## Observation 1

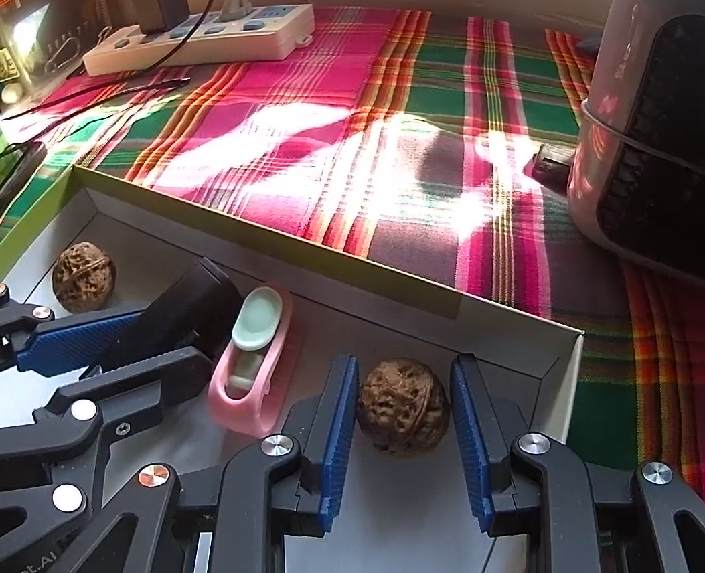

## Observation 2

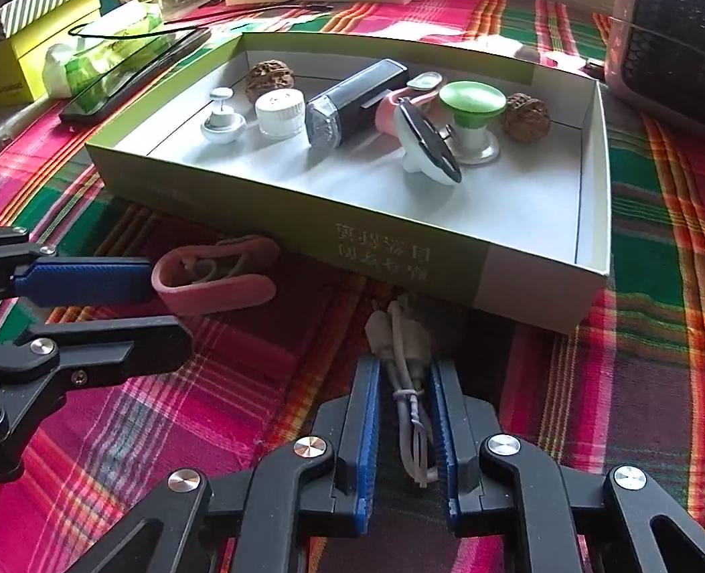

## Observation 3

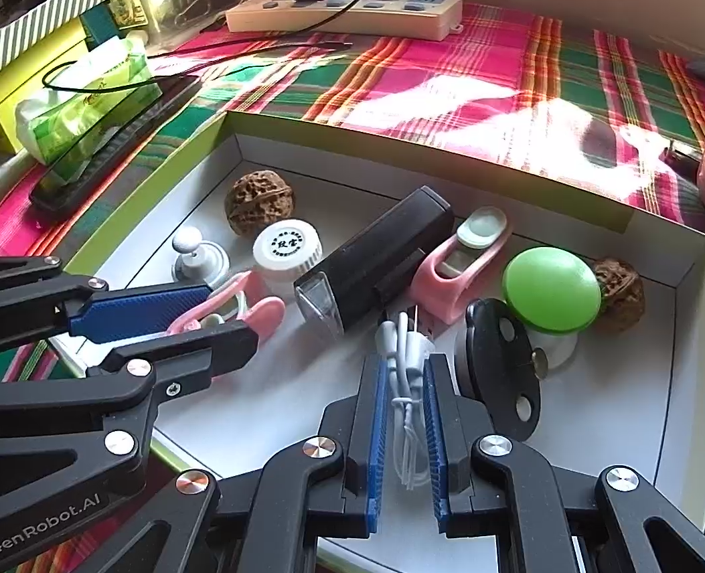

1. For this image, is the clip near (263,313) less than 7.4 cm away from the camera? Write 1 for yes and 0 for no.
0
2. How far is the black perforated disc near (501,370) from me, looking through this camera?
About 11.2 cm from the camera.
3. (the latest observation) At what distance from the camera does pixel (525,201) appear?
Roughly 15.4 cm from the viewpoint.
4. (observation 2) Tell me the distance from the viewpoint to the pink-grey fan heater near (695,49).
Somewhere near 15.6 cm.
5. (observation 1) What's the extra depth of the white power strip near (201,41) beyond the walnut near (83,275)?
Just about 13.9 cm.
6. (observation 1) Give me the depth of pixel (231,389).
I'd estimate 12.2 cm.
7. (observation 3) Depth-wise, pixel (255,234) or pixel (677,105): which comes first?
Pixel (255,234), I think.
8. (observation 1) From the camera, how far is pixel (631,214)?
The depth is 12.9 cm.
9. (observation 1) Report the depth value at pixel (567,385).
Roughly 9.9 cm.
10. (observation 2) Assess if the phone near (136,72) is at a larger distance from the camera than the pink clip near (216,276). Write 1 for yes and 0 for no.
1
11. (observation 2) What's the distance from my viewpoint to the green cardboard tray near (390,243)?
About 13.3 cm.
